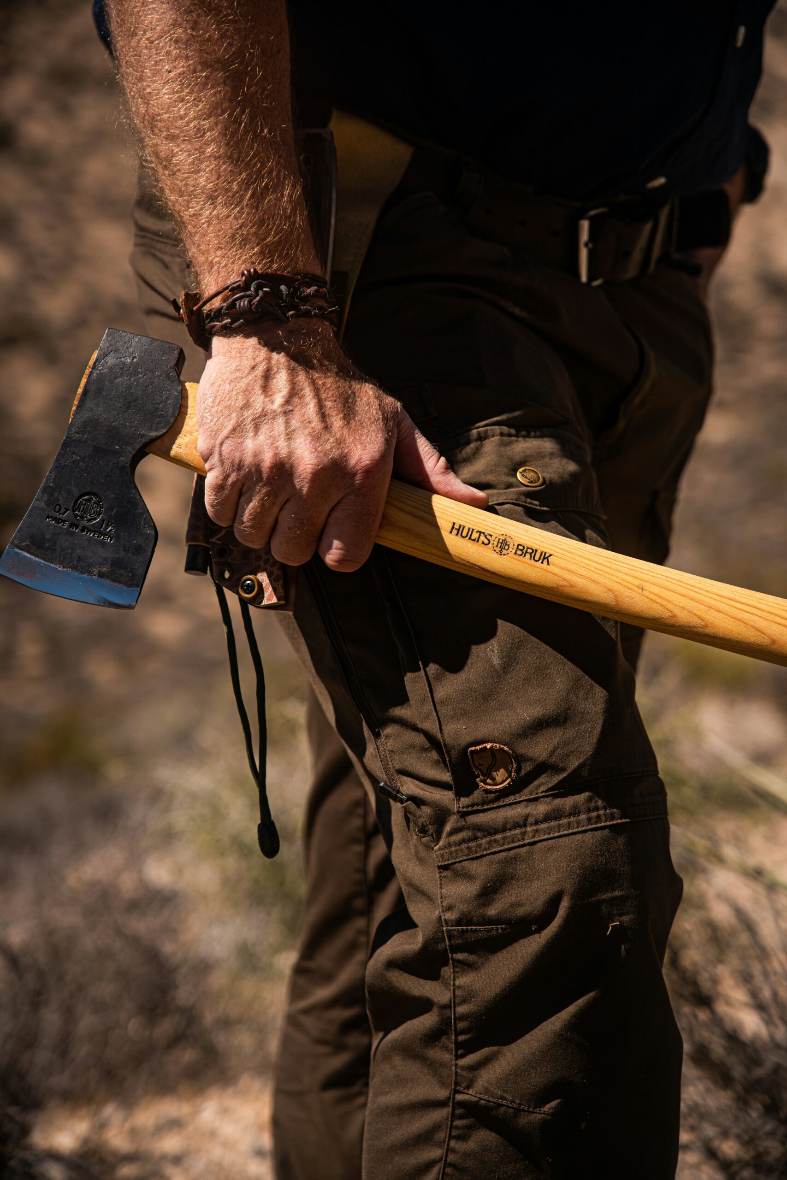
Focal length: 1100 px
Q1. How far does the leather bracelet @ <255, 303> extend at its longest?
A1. 0.073 meters.

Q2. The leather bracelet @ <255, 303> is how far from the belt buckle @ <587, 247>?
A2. About 0.224 meters.

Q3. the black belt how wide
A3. The black belt: about 0.038 meters.

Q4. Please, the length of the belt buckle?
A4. Estimated 0.043 meters.

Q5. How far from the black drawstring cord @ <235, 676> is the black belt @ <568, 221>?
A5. They're about 0.323 meters apart.

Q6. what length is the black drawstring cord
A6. It's about 0.164 meters long.

